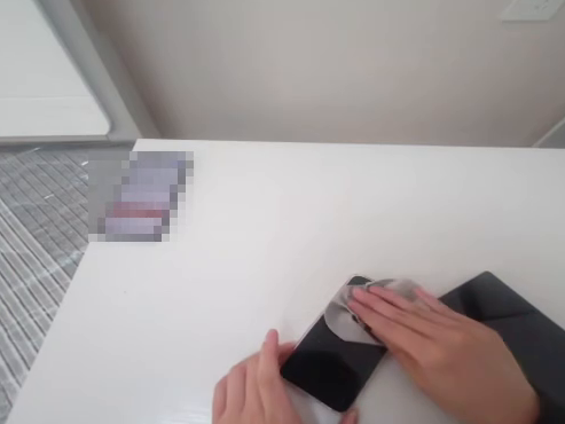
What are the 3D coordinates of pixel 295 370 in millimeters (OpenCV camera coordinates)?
(21, 378, 661)

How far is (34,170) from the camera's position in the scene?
2.353ft

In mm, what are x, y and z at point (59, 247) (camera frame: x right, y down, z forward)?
(-386, 82, 604)

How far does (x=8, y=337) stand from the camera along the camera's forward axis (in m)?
0.516

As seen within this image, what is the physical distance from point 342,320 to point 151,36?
72.6 cm

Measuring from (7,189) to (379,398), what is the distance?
77.7 cm

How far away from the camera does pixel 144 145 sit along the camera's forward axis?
1.645 ft

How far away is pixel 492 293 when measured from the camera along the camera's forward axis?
0.366 metres

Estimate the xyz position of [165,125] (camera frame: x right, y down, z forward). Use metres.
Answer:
(-0.280, -0.273, 0.841)

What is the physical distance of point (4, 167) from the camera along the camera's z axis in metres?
0.720

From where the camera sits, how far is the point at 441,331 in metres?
0.294

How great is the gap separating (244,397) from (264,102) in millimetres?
734

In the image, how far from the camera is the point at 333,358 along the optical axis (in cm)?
64.9

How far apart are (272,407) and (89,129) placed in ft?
2.412

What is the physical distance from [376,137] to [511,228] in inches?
22.40

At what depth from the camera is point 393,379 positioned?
32.2cm

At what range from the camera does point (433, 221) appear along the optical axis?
17.17 inches
